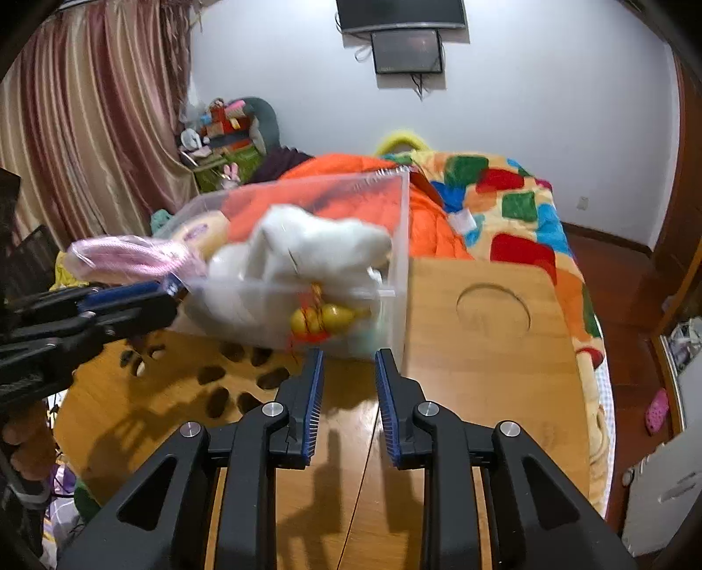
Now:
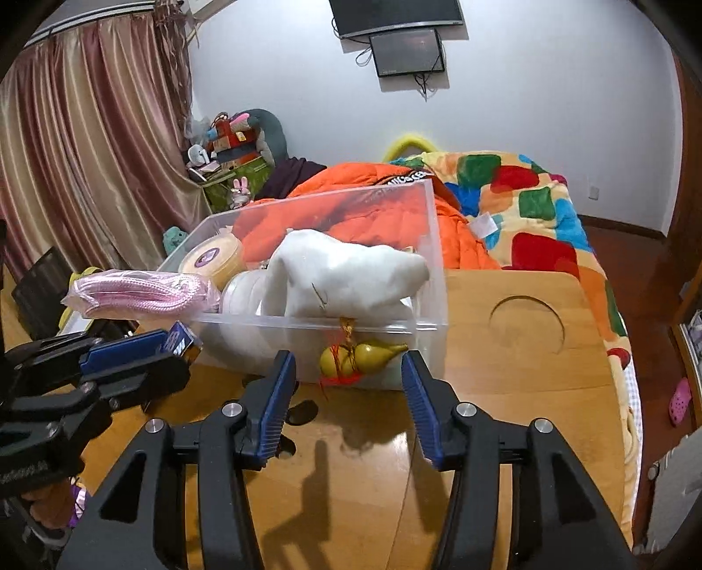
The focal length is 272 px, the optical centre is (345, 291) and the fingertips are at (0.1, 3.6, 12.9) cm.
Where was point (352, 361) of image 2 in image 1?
[319, 321]
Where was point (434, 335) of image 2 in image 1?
[395, 303]
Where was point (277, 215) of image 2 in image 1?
[264, 199]
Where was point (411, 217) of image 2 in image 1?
[392, 208]
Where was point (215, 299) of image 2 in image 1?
[201, 267]
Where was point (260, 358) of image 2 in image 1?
[238, 325]
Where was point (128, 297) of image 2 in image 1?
[122, 261]
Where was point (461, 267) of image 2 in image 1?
[435, 257]
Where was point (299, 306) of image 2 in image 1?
[275, 271]
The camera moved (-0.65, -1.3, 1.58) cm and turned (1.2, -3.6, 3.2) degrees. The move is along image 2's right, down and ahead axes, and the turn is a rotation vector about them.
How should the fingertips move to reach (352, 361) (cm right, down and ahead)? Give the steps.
In image 1: (319, 321)
Lens distortion: small
With the camera's turn undone = (319, 321) rotated by (-1.2, 3.6, -3.2) degrees = (338, 328)
Disparity in y = 328 − 361 = -33 px
Pixels from centre = 328 − 291 = 37 px
Depth = (focal length × move down − pixels from centre × move ahead) ÷ disparity = (272 × (-1.3) − 37 × 1.58) ÷ (-33) = (-353.6 − 58.46) ÷ (-33) = -412.06 ÷ (-33) = 12.5 cm
Right of the camera = (x − centre x) × depth ÷ focal length = (352 − 345) × 12.5 ÷ 272 = 0.3 cm
Down from the camera = (y − centre y) × depth ÷ focal length = (361 − 291) × 12.5 ÷ 272 = 3.2 cm
Offset = (right, down, depth) − fingertips = (0.3, 3.2, 12.5) − (0.1, 3.6, 12.9) = (0.2, -0.4, -0.4) cm
Between the fingers? yes
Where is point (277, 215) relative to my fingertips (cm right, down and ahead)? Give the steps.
In image 1: (264, 199)
Lens distortion: small
With the camera's turn undone = (264, 199) rotated by (-1.2, 3.6, -3.2) degrees = (278, 211)
Disparity in y = 211 − 215 = -4 px, too small to triangulate
Depth ≈ 26.8 cm
Right of the camera ≈ -7.1 cm
Down from the camera ≈ -7.8 cm
Offset = (right, down, depth) − fingertips = (-7.1, -7.8, 26.8) − (0.1, 3.6, 12.9) = (-7.2, -11.4, 13.9) cm
Between the fingers? no
